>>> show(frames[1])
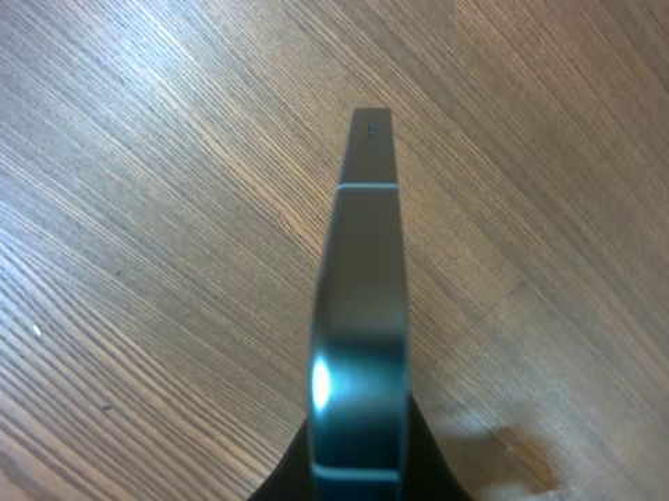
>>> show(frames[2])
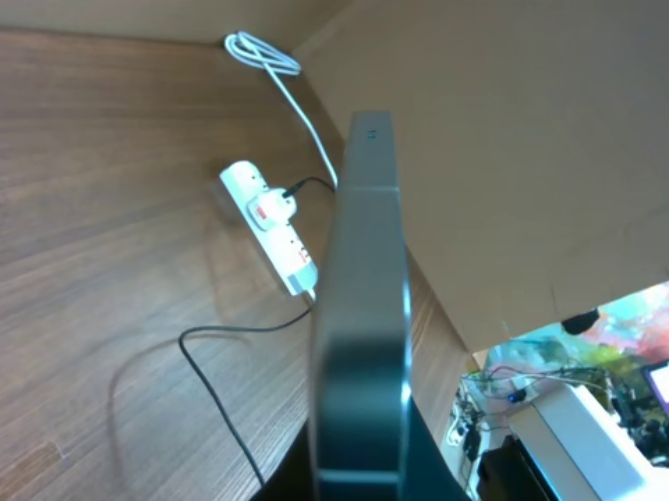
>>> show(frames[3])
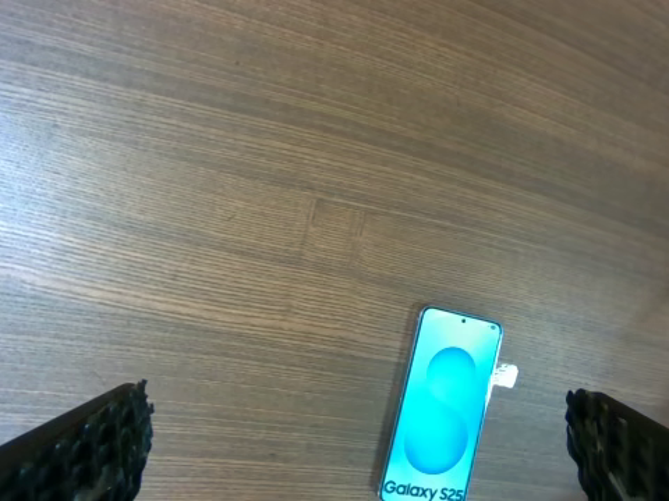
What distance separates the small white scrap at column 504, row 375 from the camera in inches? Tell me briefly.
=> It's about 13.9 in away.
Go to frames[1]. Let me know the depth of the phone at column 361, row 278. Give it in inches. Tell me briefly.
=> Depth: 2.5 in.
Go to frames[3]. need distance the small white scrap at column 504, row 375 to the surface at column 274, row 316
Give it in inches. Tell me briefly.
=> 7.5 in or so.
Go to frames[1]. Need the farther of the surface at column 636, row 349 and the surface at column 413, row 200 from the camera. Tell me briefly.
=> Looks like the surface at column 636, row 349.
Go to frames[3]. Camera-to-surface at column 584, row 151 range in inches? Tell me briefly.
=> 14.9 in or so.
